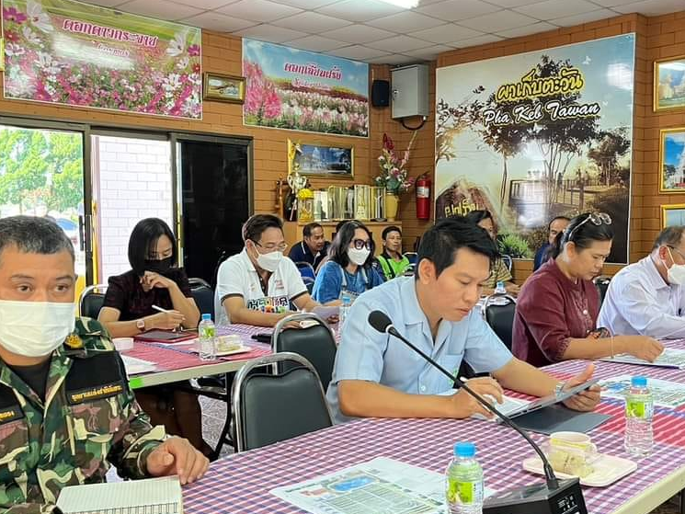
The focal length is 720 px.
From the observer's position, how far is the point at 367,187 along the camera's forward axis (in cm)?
858

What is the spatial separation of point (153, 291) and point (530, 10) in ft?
15.0

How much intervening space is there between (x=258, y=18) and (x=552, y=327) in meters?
4.91

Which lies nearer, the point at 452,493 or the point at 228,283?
the point at 452,493

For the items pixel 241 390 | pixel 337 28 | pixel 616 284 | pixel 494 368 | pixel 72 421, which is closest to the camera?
pixel 72 421

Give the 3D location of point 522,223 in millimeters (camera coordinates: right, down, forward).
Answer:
(1929, -353, 7675)

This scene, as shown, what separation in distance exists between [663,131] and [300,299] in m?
4.25

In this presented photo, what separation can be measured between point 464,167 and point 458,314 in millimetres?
6206

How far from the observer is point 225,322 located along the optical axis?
173 inches

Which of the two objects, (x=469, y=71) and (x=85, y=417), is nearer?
(x=85, y=417)

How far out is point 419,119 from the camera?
29.0 ft

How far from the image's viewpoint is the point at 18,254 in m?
1.49

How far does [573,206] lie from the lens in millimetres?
7228

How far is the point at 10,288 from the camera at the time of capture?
1.49 meters

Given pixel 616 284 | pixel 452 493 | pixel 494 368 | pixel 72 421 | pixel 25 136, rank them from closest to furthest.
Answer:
pixel 452 493, pixel 72 421, pixel 494 368, pixel 616 284, pixel 25 136

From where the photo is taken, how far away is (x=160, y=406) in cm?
363

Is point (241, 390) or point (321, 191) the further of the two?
point (321, 191)

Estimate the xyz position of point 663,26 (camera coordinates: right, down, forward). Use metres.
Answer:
(3.04, -2.19, 6.83)

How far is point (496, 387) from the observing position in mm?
2025

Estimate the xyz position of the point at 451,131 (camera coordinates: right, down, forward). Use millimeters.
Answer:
(1259, -1433, 8297)

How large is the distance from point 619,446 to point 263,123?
253 inches

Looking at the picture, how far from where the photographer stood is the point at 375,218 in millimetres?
8685

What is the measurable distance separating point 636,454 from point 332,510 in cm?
81
